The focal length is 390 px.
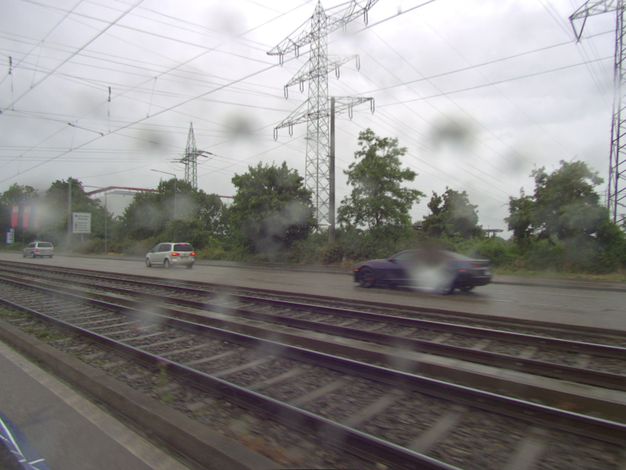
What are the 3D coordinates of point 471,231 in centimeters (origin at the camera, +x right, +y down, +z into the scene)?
(1449, -32, 3560)

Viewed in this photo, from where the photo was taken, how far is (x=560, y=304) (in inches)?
402

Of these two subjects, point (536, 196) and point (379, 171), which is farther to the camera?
point (379, 171)

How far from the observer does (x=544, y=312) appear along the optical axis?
8.85 m

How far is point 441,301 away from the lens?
416 inches

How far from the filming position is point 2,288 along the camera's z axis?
14.7 meters

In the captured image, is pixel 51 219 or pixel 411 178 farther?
pixel 51 219

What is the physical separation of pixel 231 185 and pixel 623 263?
25.4 metres

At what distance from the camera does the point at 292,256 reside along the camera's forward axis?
2923cm

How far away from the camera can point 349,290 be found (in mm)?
13663

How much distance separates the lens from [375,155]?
27266 millimetres

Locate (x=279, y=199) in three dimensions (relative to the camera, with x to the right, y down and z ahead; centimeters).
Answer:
(-259, -264, 2968)

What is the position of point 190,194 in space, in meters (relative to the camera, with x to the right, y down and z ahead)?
(-17.37, -5.65, 55.23)

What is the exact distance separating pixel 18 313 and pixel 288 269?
55.2ft

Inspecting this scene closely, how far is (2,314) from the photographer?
28.8 ft

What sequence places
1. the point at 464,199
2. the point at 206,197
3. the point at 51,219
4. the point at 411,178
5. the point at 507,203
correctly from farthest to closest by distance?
1. the point at 51,219
2. the point at 206,197
3. the point at 464,199
4. the point at 411,178
5. the point at 507,203

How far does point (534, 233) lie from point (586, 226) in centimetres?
341

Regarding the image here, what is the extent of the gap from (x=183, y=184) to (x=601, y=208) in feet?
169

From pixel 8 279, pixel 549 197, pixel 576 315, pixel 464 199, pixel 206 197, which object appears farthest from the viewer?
pixel 206 197

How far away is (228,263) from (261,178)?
7987 mm

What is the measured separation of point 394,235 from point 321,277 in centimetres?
791

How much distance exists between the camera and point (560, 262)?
19.3m

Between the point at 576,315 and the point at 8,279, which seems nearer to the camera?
the point at 576,315
